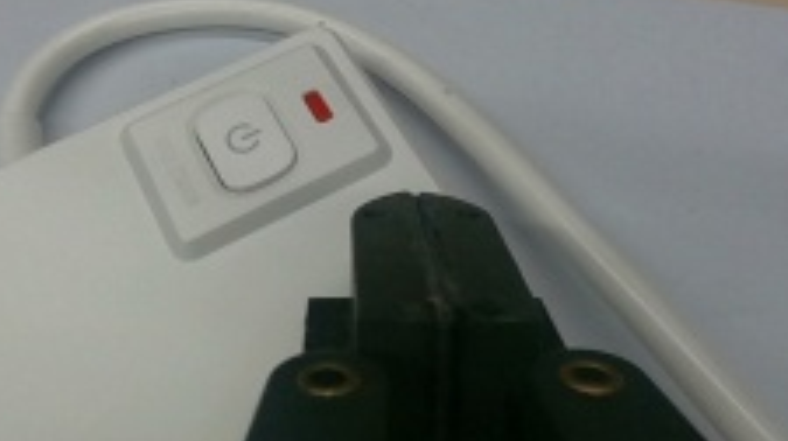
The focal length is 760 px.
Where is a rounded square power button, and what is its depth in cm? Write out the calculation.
Position in the image: (239, 131)
Endpoints: (212, 158), (277, 123)
Apparent size = √((277 − 212)² + (158 − 123)²) = 74 px
Real size ≈ 1.2 cm
Depth = focal length × real size / apparent size = 760 × 1.2 / 74 = 12.3 cm
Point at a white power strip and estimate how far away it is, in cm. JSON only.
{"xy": [106, 278], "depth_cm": 11.7}
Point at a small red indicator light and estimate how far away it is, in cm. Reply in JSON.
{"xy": [316, 103], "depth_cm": 12.7}
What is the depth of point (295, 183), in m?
0.120
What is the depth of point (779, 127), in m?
0.151
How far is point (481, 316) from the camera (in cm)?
7.1
